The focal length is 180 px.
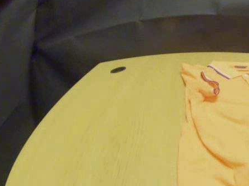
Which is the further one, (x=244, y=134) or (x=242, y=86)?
(x=242, y=86)

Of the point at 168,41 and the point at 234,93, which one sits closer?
the point at 234,93

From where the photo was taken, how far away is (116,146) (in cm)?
28.8

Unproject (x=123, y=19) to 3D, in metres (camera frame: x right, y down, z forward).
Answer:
(-0.050, -0.373, 0.752)

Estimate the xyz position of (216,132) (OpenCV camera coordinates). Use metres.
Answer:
(0.140, 0.069, 0.239)

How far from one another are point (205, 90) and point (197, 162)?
0.630ft

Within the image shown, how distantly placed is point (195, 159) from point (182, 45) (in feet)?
2.021

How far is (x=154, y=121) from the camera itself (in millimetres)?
320

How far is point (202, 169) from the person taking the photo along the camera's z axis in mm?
192

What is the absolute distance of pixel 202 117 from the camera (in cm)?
28.1

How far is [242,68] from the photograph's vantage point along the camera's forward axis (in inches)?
17.40

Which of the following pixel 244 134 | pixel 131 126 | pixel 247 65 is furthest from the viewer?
pixel 247 65

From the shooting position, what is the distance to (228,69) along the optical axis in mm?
452

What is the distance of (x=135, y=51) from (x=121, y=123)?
0.536 m

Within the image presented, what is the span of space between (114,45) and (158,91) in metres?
0.489

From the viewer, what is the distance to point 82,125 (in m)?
0.385

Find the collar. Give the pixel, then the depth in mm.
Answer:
(238, 69), 441 mm

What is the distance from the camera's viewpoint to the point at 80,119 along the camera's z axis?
409 millimetres

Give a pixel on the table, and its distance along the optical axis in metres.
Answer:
(93, 152), 0.295 metres
